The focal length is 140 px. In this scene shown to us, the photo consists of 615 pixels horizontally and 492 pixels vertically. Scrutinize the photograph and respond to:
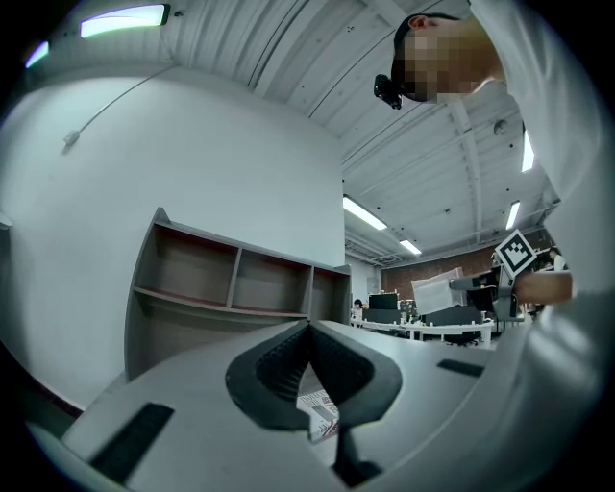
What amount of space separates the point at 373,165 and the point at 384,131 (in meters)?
0.55

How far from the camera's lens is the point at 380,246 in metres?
4.31

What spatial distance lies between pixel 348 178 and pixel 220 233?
2.15 meters

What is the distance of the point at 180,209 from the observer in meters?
0.48

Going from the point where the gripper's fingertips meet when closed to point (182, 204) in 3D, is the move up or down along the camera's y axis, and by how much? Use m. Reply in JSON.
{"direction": "up", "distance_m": 0.237}

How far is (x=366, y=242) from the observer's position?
13.036 ft

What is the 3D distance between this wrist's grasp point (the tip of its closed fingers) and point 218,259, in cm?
54.7

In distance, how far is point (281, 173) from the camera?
2.730 feet

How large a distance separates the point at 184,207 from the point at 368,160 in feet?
7.15

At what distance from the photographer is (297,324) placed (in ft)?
0.33

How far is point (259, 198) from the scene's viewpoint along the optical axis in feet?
2.32

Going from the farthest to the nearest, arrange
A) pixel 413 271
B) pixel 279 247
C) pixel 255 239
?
pixel 413 271 > pixel 279 247 > pixel 255 239

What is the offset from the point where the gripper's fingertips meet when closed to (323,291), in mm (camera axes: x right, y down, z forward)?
(90, 196, 681)

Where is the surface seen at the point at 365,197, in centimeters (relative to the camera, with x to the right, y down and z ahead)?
(109.8, -92.6, 247.2)

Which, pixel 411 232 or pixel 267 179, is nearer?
pixel 267 179

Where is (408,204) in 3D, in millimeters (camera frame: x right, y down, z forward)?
(2023, -856, 2430)

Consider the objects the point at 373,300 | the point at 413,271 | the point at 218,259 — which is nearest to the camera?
the point at 218,259

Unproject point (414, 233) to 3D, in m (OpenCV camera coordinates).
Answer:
(2.921, -0.393, 3.343)

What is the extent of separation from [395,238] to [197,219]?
4000 mm

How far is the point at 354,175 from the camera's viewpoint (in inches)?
80.94

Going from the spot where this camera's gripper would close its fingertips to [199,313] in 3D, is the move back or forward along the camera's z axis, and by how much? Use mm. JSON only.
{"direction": "forward", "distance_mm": 323}

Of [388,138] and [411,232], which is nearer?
[388,138]

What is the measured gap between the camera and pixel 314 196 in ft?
3.11

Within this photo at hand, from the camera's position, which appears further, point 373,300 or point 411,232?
point 411,232

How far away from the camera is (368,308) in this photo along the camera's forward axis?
275.6cm

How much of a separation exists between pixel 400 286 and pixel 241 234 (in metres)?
5.61

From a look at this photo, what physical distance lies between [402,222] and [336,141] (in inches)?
100.02
